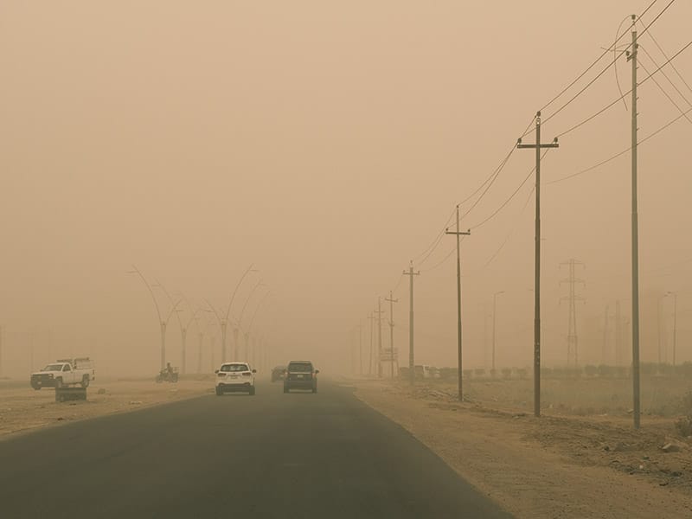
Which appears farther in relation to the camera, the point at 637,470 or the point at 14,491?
the point at 637,470

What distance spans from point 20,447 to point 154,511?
37.3 feet

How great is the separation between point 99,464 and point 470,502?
8045 millimetres

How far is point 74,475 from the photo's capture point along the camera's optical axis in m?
17.2

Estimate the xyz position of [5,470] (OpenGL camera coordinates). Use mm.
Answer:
(-6199, -3836, -18031)

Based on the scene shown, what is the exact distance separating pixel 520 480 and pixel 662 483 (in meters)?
2.66

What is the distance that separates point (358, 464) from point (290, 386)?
152 feet

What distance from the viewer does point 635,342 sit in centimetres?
3183

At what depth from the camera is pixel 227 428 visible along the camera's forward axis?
3019 cm

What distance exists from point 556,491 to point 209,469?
6.32m

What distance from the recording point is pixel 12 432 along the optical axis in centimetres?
2894

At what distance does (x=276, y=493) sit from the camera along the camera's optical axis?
14.8 meters

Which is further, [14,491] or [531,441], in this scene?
[531,441]

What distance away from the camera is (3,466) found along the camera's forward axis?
61.2 ft

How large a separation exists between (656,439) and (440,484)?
40.7ft

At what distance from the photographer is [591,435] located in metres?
30.0

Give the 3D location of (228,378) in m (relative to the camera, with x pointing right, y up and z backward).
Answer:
(-7.18, -7.29, -60.69)

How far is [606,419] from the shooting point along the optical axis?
42719 mm

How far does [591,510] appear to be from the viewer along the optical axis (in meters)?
14.4

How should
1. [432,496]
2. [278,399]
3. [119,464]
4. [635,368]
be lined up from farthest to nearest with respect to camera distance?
1. [278,399]
2. [635,368]
3. [119,464]
4. [432,496]

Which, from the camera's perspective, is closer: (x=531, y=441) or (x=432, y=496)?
(x=432, y=496)

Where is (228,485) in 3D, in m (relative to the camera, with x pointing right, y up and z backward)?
(-1.87, -3.61, -15.79)

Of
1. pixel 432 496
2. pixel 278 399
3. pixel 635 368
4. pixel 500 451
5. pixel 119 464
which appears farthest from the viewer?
pixel 278 399
